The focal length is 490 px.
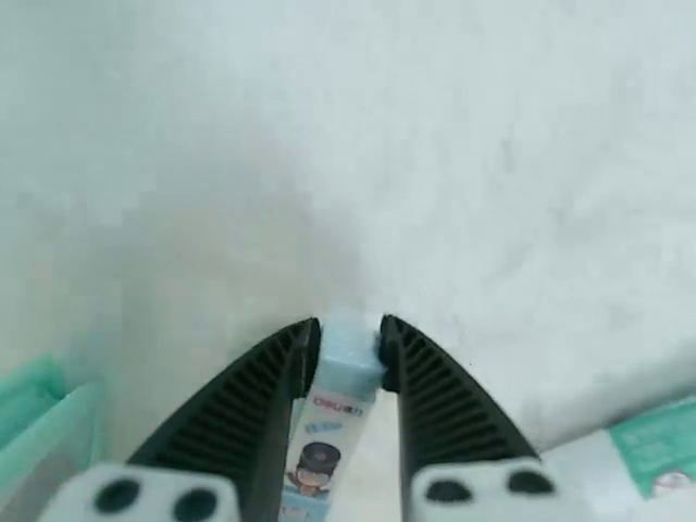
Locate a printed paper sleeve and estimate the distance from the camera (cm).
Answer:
(318, 455), 13.8 cm

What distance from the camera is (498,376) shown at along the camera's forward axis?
0.508 ft

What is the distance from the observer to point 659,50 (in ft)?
0.415

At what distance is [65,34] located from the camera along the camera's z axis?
0.136m

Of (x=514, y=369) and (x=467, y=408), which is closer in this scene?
(x=467, y=408)

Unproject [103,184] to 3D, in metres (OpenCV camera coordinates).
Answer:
(-0.078, -0.024, 0.151)

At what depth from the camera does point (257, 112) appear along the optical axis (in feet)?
0.451

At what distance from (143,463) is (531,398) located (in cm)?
11.6

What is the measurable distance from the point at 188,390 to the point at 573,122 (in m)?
0.146

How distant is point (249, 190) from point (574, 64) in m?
0.094

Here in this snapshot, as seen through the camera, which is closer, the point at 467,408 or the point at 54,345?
the point at 467,408

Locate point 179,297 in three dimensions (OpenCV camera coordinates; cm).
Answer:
(-5.8, 1.2, 15.9)

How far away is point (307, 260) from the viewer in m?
0.149

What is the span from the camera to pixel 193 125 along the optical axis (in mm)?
140

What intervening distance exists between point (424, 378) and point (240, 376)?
4.1 cm

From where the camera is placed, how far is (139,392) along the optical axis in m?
0.171

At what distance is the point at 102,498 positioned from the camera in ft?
0.242

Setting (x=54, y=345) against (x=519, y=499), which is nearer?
(x=519, y=499)
